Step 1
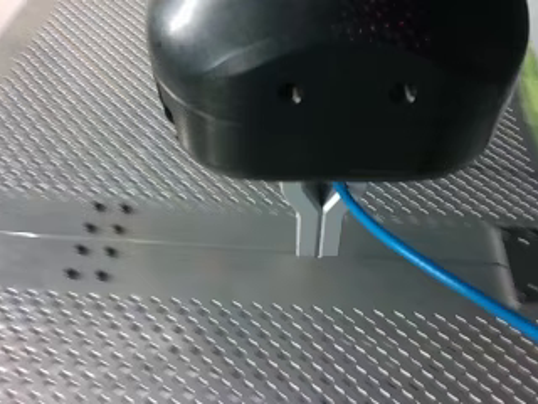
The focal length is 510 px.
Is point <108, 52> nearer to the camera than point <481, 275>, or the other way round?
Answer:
Point <481, 275>.
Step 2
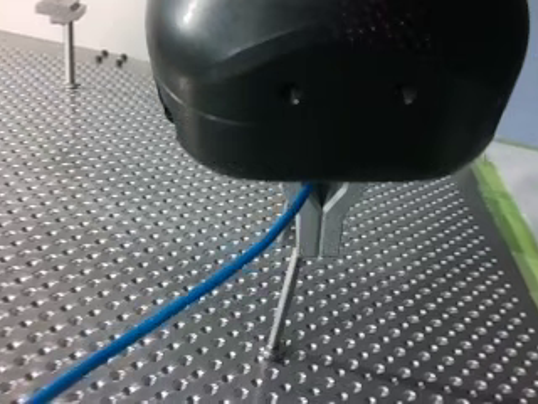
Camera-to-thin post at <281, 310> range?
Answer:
34.3 cm.
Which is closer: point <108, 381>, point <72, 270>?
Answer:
Point <108, 381>.
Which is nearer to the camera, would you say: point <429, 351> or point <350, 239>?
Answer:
Point <429, 351>.
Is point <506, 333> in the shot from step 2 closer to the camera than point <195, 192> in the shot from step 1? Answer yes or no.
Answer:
Yes.
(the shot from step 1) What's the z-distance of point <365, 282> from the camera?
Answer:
52.0 cm.
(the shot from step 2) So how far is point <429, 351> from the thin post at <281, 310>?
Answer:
13.9 cm.
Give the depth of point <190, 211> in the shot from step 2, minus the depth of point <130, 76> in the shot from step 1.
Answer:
-24.9 cm.
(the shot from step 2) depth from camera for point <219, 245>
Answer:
46.4 cm.
